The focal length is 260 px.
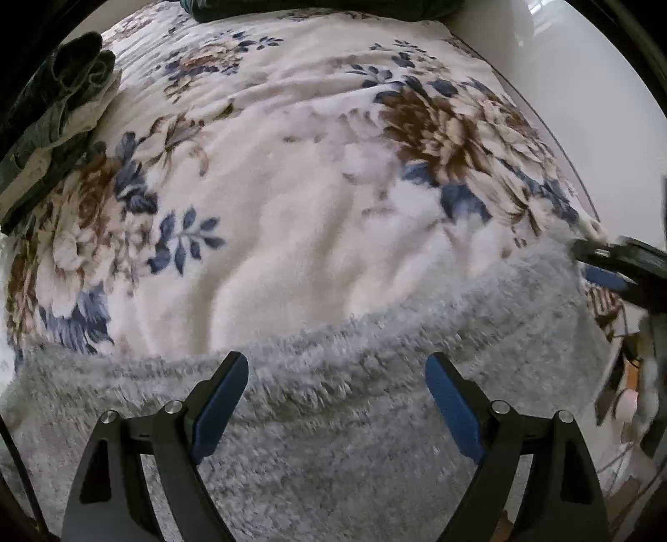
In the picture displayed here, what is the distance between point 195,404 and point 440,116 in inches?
13.79

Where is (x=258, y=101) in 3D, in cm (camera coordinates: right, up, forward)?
(-8.1, 20.0, 21.7)

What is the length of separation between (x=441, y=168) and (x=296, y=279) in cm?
18.1

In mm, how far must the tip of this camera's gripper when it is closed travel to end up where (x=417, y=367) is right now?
57

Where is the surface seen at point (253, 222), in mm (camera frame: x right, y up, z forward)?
(-62, 48, 187)

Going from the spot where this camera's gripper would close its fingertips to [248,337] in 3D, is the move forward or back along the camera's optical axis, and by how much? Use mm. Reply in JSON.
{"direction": "forward", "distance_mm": 40}

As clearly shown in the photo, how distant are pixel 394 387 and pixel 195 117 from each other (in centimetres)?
32.1

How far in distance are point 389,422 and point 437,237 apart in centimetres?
15.0

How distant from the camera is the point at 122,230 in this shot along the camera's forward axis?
0.579ft

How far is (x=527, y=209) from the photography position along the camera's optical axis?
0.741ft

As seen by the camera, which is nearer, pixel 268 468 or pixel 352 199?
pixel 268 468

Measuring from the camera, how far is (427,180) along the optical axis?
0.705 feet

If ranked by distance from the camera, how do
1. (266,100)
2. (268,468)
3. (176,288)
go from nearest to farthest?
(268,468), (176,288), (266,100)

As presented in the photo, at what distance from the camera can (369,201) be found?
0.665 ft

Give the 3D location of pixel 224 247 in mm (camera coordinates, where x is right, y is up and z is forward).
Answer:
(-82, 28, 181)

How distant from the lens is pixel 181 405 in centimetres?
6.8

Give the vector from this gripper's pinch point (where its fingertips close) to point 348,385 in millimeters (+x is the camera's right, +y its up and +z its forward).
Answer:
(9, -24, 10)

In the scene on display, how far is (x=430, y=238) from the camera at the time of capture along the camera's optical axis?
201 mm

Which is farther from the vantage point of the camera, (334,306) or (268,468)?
(334,306)

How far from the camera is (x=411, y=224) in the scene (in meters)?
0.202

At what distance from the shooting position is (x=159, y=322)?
0.164 metres

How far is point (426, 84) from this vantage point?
0.258m

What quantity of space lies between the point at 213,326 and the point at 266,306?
4.3 centimetres

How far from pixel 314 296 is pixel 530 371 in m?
0.176

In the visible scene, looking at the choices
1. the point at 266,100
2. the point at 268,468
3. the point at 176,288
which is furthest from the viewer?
the point at 266,100

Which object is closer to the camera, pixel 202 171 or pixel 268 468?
pixel 268 468

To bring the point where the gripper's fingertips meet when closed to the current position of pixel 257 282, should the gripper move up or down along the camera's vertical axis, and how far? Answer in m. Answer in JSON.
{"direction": "up", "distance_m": 0.036}
